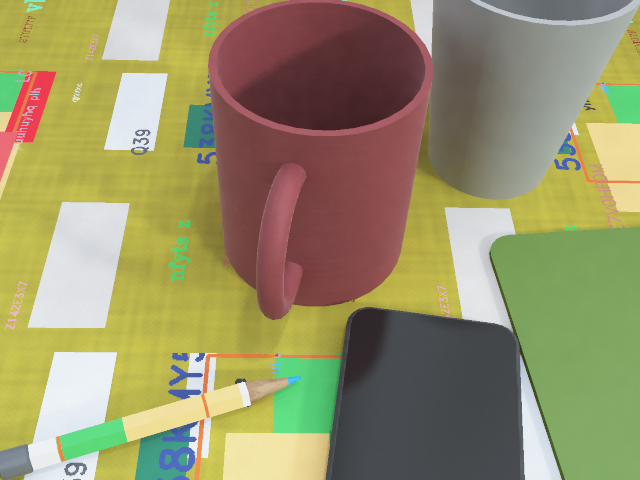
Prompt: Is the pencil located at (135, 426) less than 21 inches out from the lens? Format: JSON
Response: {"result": true}

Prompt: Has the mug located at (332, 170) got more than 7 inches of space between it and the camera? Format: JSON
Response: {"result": true}

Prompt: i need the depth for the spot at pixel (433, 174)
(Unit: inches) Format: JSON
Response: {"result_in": 15.4}

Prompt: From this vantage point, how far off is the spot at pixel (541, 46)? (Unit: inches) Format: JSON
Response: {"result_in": 11.8}

